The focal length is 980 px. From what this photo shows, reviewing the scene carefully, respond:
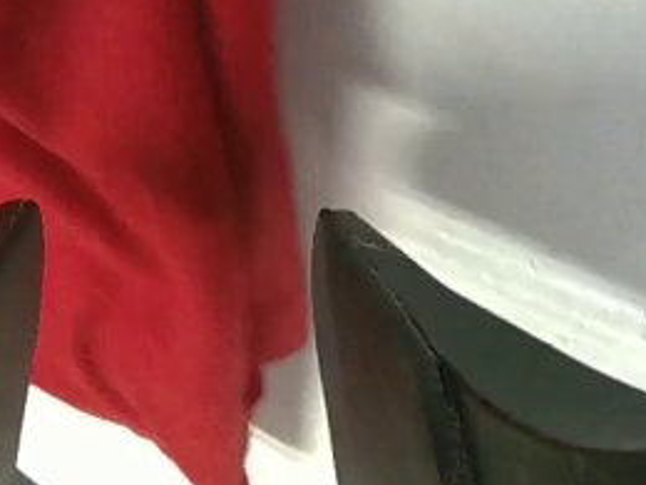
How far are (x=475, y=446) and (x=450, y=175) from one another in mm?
79

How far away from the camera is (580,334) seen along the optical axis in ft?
0.504

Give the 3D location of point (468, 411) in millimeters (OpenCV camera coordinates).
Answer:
(11, 12, 78)

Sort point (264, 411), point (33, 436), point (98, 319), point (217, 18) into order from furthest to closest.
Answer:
1. point (33, 436)
2. point (264, 411)
3. point (98, 319)
4. point (217, 18)

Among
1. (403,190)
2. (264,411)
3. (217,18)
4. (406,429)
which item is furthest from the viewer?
(264,411)

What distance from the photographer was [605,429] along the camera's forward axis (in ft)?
0.236

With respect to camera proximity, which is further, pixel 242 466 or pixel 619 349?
pixel 242 466

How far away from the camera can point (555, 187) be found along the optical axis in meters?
0.138

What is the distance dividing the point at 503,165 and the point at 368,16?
0.028m

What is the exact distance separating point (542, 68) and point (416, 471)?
5.8 centimetres

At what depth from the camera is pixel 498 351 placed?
0.307 feet

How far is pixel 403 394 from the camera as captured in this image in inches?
3.75

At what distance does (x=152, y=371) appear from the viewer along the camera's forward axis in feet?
0.644

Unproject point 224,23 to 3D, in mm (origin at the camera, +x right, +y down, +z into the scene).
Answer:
(-14, -31, 135)

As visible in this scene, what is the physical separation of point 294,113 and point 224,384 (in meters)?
0.056

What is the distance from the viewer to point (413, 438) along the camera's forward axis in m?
0.091

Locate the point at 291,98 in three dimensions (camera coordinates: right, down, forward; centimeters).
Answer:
(-0.5, -2.3, 15.8)

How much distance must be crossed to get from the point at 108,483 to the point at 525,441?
0.295m

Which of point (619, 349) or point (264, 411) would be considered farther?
point (264, 411)

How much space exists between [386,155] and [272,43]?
26 millimetres

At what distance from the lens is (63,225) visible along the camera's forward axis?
6.88 inches

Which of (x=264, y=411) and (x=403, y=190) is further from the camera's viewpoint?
(x=264, y=411)

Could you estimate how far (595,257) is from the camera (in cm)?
14.2
